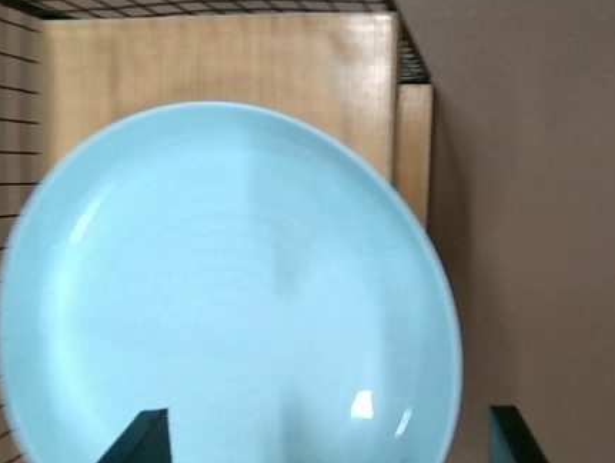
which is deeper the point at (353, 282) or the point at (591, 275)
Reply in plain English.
The more distant is the point at (591, 275).
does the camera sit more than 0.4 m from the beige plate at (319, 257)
I can't tell, because I don't see any beige plate.
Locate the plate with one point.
(219, 330)
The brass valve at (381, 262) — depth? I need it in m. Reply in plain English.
I don't see any brass valve in this image.
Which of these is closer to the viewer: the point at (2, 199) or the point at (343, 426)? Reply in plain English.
The point at (343, 426) is in front.
